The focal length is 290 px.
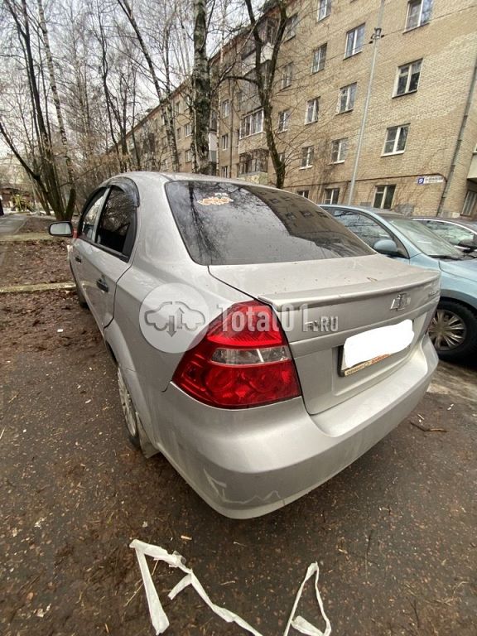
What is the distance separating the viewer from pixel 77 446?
1890mm

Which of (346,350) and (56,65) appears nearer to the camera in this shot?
(346,350)

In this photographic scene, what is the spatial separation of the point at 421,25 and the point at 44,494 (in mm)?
20900

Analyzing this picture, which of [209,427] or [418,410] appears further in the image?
[418,410]

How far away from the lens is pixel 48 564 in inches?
49.8

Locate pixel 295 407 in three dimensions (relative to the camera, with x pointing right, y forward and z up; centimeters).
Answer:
(21, 110, -34)

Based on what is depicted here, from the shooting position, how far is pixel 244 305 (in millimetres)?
1003

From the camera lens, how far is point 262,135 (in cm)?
2072

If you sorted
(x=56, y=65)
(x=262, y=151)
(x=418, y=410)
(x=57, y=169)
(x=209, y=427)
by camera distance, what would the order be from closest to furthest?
(x=209, y=427) < (x=418, y=410) < (x=56, y=65) < (x=57, y=169) < (x=262, y=151)

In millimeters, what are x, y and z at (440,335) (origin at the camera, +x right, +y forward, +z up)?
(2253, 3279, -199)

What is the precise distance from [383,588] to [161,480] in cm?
117

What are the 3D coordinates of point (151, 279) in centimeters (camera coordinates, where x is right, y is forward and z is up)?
(-41, 139, 18)

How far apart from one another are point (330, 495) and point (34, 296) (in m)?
5.06

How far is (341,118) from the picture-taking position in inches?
664

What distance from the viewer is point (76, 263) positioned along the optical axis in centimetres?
320

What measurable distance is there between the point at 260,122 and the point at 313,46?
16.8 feet

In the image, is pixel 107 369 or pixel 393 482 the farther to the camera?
pixel 107 369

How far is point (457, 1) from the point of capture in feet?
40.3

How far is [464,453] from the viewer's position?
6.66ft

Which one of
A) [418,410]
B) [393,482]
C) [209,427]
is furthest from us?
[418,410]

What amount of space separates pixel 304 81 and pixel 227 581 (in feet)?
77.6

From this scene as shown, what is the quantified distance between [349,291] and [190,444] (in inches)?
33.6

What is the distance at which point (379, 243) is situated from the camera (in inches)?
128
